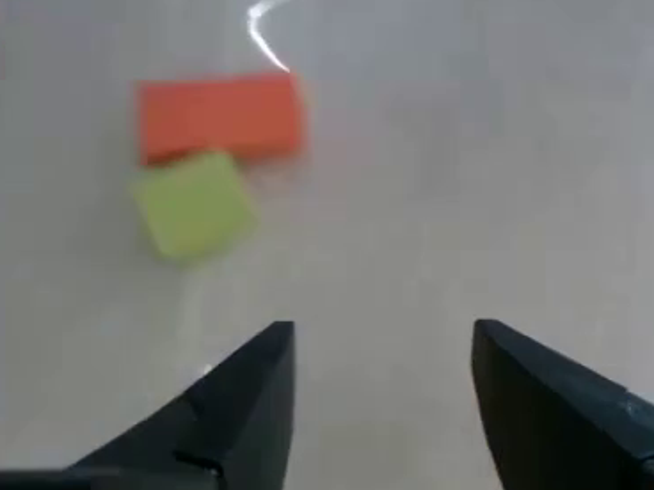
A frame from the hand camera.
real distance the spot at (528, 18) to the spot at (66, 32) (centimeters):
19.3
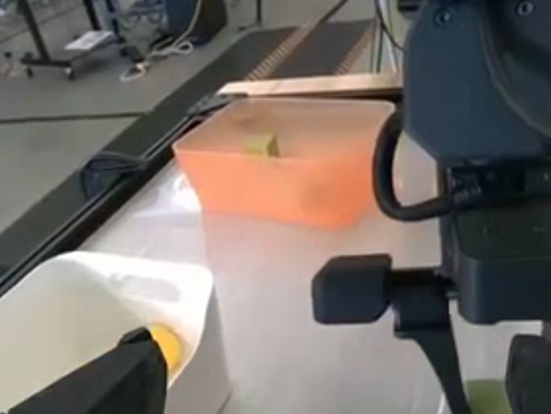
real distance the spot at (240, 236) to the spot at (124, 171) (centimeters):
22.3
